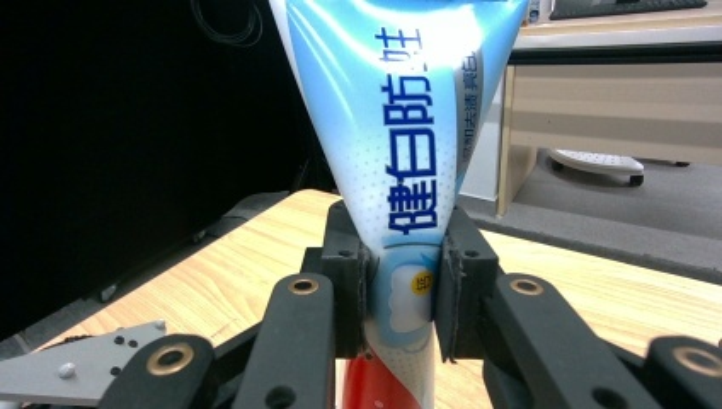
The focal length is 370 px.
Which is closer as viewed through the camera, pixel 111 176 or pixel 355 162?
pixel 355 162

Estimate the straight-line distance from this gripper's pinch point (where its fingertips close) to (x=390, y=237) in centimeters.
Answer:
3.1

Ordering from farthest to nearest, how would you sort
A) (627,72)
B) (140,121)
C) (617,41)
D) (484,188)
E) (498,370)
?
(484,188)
(140,121)
(627,72)
(617,41)
(498,370)

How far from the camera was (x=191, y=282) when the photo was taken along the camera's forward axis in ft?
1.438

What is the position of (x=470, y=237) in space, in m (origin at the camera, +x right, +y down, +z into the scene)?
(0.024, 0.007, 0.082)

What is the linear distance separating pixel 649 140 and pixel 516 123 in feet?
1.385

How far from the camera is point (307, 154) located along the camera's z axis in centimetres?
165.8

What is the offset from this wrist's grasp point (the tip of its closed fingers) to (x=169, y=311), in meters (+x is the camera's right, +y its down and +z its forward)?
(-0.215, 0.109, 0.286)

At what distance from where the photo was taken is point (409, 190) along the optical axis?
0.257 feet

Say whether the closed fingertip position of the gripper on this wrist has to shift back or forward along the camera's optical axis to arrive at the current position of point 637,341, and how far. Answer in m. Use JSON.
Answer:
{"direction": "forward", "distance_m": 0.187}

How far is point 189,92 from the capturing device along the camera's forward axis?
1337 mm

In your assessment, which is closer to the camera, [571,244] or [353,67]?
[353,67]

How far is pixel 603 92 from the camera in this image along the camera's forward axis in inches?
47.42

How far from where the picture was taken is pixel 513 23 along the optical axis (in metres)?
0.079

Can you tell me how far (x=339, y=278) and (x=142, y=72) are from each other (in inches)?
55.11

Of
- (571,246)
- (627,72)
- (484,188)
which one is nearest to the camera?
(627,72)

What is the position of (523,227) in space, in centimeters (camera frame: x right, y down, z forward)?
(67.1, 9.6, 151.9)

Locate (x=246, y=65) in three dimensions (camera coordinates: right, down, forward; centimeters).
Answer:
(-45.6, -55.3, 147.3)

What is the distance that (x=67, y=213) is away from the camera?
3.749 feet

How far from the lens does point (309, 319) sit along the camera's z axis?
2.41 inches

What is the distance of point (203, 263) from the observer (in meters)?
0.472

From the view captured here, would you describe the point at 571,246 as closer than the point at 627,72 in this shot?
No

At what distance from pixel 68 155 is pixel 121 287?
20.74 inches

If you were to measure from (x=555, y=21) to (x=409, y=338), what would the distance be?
5.368ft

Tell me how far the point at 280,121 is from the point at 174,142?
480 mm

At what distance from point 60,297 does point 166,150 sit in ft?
1.925

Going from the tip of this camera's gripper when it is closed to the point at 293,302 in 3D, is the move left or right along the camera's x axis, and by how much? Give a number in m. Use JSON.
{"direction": "left", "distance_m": 0.021}
